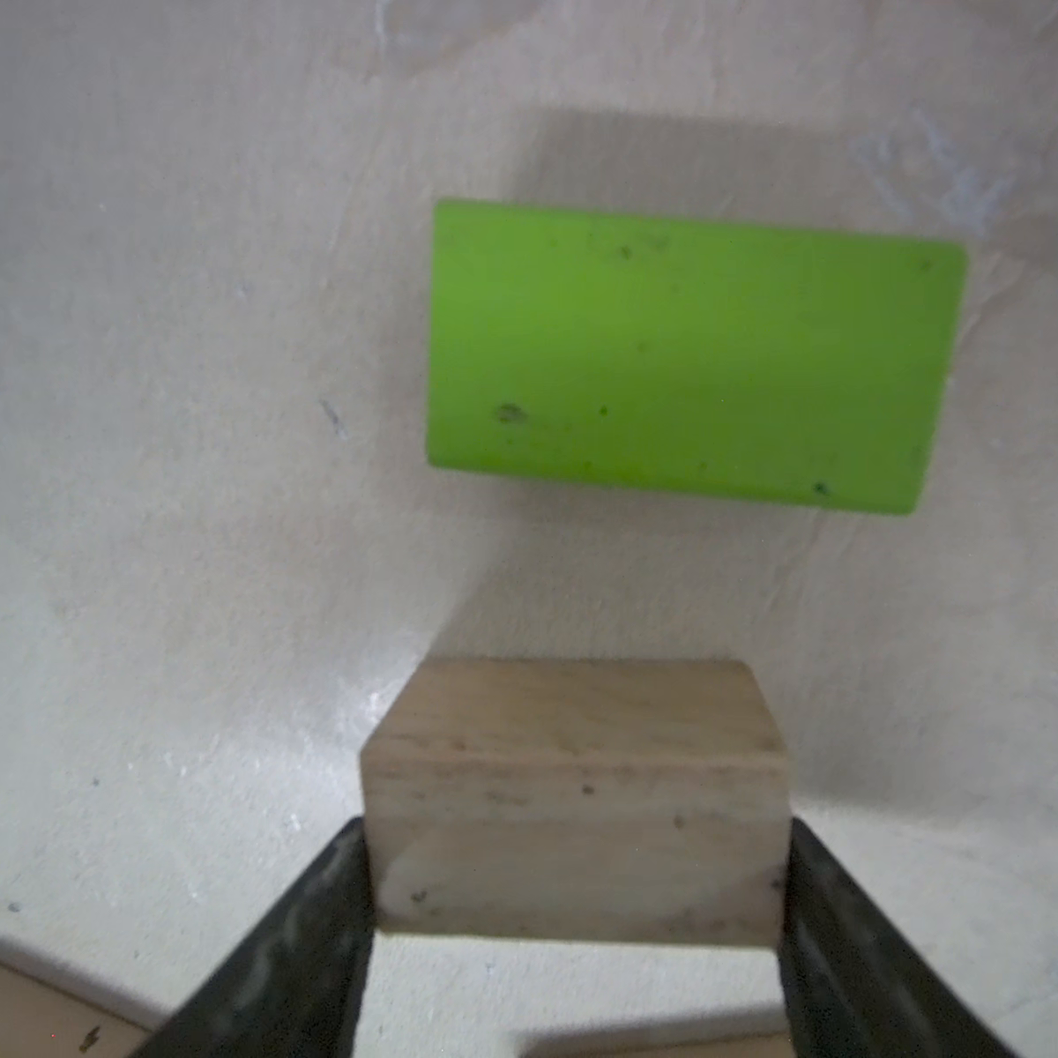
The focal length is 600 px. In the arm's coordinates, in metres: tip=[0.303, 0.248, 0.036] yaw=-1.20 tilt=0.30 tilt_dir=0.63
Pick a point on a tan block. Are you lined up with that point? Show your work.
Tan block: at (574, 741)
Spot straight below the gripper: (570, 860)
Error right in the image ≈ 0.001 m
Error up in the image ≈ 0.022 m
Image right, in the arm's axes = (cos(yaw), sin(yaw)) = (cos(-1.20), sin(-1.20)) = (0.362, -0.932)
Image up, in the arm's axes = (-sin(yaw), cos(yaw)) = (0.932, 0.362)
Move = error right · image right + error up · image up = 0.001 · (0.362, -0.932) + 0.022 · (0.932, 0.362) = (0.021, 0.007) m
New position = tip + move = (0.303, 0.248) + (0.021, 0.007) = (0.324, 0.255) m
Length of the move = √(0.021² + 0.007²) = 0.022 m
Lined up (within 0.02 m)? 0.022 ≥ 0.02, so no
